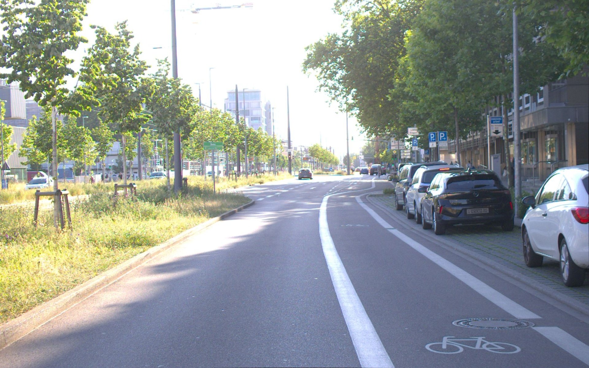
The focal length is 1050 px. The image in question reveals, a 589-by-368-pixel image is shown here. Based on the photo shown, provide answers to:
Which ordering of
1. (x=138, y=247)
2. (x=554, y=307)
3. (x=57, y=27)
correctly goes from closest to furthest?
(x=554, y=307) < (x=138, y=247) < (x=57, y=27)

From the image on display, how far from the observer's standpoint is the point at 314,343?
9.51m

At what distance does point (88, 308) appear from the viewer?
39.2 ft

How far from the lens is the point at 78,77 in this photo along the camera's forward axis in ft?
70.4

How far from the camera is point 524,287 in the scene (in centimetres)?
1393

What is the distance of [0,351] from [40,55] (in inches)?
511

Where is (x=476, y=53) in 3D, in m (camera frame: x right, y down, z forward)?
(5.32, -3.65, 30.46)

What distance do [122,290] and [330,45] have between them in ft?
208

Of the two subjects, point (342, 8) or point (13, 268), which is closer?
point (13, 268)

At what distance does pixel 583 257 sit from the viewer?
12.5 meters

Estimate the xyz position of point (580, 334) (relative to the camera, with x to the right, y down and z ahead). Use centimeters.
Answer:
(272, 144, 992)

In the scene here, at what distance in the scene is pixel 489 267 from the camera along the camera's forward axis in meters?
16.6

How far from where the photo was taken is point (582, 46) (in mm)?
20914

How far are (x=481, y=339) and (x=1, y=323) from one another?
4.62 m

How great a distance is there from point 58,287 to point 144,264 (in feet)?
11.2

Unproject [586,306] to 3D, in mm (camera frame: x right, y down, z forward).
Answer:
(3239, 1385, 11583)

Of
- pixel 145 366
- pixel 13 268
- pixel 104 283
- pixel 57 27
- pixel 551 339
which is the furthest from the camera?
pixel 57 27

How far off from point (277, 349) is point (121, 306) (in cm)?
351

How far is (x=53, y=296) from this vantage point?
479 inches

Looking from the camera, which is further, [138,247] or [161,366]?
[138,247]

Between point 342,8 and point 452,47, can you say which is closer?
point 452,47

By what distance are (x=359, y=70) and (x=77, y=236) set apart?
5411 cm

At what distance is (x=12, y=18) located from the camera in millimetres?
21592
